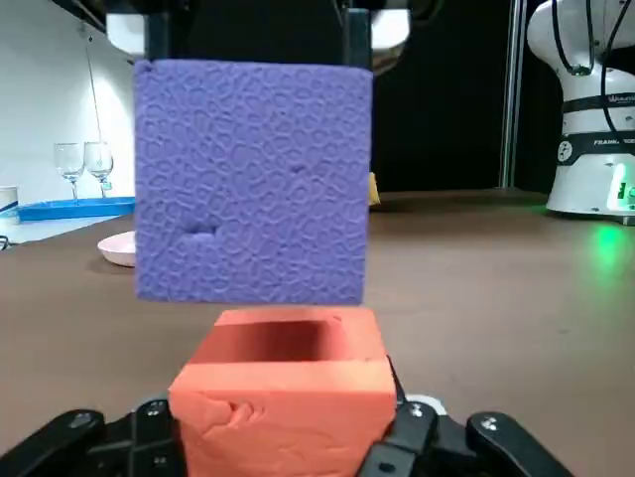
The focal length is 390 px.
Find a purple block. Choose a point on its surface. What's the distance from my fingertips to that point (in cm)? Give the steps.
Where the fingertips would meet: at (298, 369), depth ~ 15.6 cm
Purple block: at (254, 149), depth ~ 8.1 cm
Ahead = object depth - fingertip depth = 8.1 - 15.6 = -7.5 cm
Right of the fingertips ~ -0.5 cm
Down from the fingertips ~ -7.1 cm
Total distance = sqrt(ahead**2 + right**2 + down**2) = sqrt((-7.5)**2 + (-0.5)**2 + (-7.1)**2) = 10.3 cm
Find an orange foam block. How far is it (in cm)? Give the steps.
Position in the image: (285, 392)
Opposite edges: (170, 392), (394, 392)
Size in the image = 394 - 170 = 224 px
Physical size ~ 5.6 cm
Depth = focal length * physical size / size in the image = 390 * 5.6 / 224 = 9.8 cm
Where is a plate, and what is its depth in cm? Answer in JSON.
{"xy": [117, 247], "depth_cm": 50.4}
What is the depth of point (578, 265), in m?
0.412
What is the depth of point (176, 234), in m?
0.085
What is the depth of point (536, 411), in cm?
18.3
